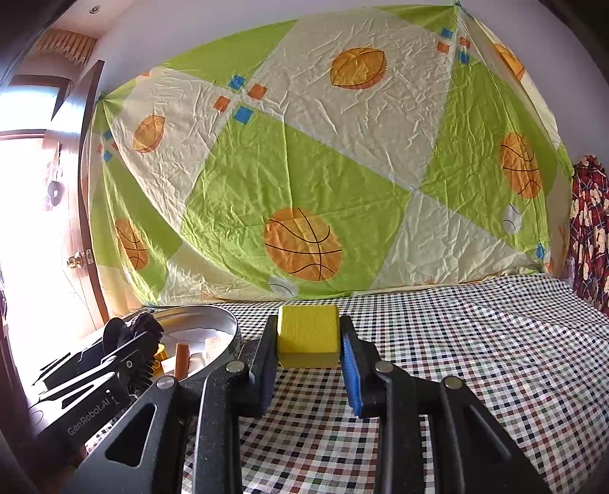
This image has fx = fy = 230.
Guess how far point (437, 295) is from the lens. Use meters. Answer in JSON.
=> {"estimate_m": 0.416}
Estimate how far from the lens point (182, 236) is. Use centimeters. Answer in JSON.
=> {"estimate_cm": 53.6}
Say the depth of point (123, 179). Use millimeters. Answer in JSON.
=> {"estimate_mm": 523}
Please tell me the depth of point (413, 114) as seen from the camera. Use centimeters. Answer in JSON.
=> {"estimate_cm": 37.4}
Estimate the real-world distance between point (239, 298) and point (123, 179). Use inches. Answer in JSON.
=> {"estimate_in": 21.0}
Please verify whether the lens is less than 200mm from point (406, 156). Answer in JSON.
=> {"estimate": false}
